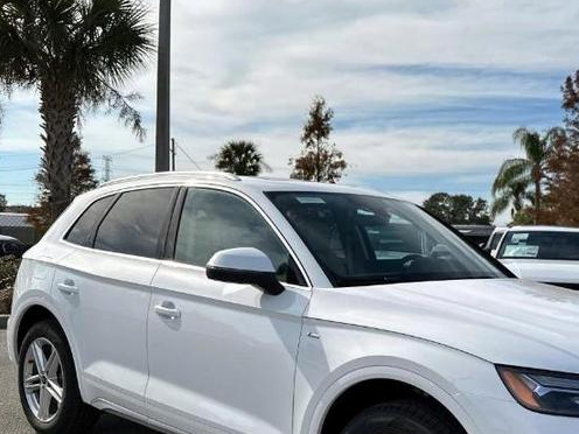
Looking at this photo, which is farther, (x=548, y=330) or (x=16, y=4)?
(x=16, y=4)

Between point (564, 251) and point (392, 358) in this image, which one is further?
point (564, 251)

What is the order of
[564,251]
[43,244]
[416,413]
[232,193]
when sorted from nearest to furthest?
[416,413], [232,193], [43,244], [564,251]

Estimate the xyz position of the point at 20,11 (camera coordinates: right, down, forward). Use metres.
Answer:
(-4.40, -3.36, 13.58)

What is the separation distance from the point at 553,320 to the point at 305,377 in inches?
41.0

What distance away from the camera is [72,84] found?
45.8ft

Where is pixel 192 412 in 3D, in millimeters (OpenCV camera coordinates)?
(-471, 951, 3723)

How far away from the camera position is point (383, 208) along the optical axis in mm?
4301

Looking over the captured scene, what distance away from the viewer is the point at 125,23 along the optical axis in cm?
1409

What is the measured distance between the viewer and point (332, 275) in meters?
3.39

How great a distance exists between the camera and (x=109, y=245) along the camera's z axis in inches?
183

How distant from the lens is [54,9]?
13.6m

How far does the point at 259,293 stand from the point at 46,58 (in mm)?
11291

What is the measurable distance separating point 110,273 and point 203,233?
0.69m

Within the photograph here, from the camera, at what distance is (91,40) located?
13937 mm

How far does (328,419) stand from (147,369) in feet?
4.20

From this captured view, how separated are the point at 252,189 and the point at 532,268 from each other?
589 cm

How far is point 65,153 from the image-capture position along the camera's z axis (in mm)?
13935

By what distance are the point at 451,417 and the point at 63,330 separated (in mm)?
2849

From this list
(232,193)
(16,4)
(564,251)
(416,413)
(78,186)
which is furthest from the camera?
(78,186)

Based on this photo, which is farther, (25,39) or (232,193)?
(25,39)

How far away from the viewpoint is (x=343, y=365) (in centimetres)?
300

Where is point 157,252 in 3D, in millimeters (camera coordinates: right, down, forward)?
(-709, 199, 4243)
